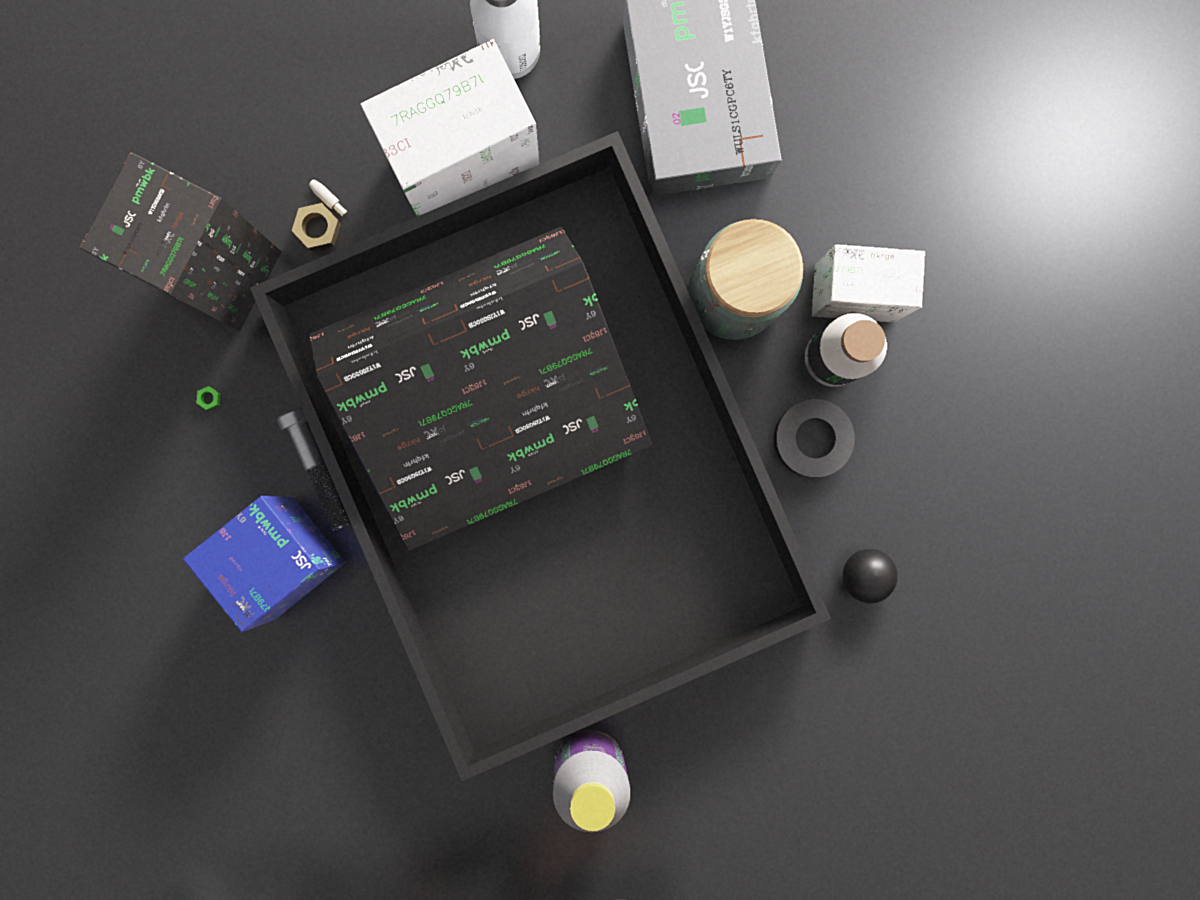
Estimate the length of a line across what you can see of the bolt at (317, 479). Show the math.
True span: about 9.9 cm
Opposite edges: (288, 411), (338, 528)
Span in the image = sqrt((338 - 288)^2 + (528 - 411)^2) = 127 px
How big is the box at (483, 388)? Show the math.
True span: about 20.0 cm
Opposite edges: (353, 444), (610, 335)
Span in the image = sqrt((610 - 353)^2 + (444 - 335)^2) = 279 px
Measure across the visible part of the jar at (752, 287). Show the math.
True span: about 7.2 cm
Opposite edges: (708, 243), (779, 314)
Span in the image = sqrt((779 - 708)^2 + (314 - 243)^2) = 100 px
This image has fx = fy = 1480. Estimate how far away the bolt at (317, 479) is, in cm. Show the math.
Depth = focal length * true span / span in the image = 1480 * 9.9 / 127 = 115.4 cm
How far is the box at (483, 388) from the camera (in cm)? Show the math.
Depth = focal length * true span / span in the image = 1480 * 20.0 / 279 = 106.1 cm
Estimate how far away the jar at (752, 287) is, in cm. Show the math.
Depth = focal length * true span / span in the image = 1480 * 7.2 / 100 = 106.6 cm
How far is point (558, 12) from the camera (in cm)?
119.8
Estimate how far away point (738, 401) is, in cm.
119.0
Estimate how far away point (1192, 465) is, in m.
1.195
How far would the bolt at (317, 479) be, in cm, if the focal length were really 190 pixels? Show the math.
Depth = focal length * true span / span in the image = 190 * 9.9 / 127 = 14.8 cm
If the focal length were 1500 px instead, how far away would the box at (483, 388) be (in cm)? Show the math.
Depth = focal length * true span / span in the image = 1500 * 20.0 / 279 = 107.5 cm
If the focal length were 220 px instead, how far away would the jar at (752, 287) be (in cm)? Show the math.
Depth = focal length * true span / span in the image = 220 * 7.2 / 100 = 15.8 cm
